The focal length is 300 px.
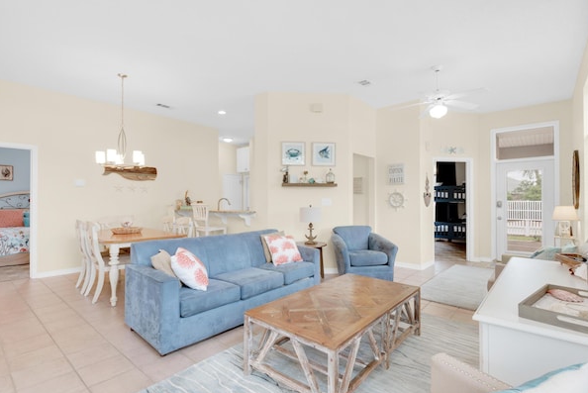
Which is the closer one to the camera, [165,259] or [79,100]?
[165,259]

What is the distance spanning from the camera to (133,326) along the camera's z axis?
2735 millimetres

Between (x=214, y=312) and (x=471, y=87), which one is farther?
(x=471, y=87)

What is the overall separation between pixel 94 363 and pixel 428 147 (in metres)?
5.62

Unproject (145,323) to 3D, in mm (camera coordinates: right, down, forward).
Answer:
(-1245, 1059, 2537)

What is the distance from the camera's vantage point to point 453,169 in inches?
337

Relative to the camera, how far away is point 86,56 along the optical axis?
3.68 metres

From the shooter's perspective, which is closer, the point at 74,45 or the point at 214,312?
the point at 214,312

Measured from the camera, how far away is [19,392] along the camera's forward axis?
1.97m

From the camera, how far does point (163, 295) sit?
7.67 feet

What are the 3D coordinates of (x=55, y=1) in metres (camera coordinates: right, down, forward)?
(-2.10, -1.72, 2.67)

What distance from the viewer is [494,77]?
427 cm

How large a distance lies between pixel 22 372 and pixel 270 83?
4139 millimetres

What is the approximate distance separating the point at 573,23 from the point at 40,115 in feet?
22.9

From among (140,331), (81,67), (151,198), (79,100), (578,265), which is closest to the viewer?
(578,265)

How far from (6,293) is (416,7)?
581 centimetres

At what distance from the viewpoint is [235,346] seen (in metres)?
2.52

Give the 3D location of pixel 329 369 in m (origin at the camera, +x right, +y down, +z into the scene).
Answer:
(0.20, 0.97, 1.69)

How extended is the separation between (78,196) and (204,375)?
4.45 m

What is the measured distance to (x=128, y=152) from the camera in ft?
18.8

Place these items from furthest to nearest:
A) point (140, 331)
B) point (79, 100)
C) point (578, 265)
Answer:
point (79, 100) → point (140, 331) → point (578, 265)

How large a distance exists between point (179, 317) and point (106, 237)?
73.4 inches

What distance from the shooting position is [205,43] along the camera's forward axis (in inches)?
133
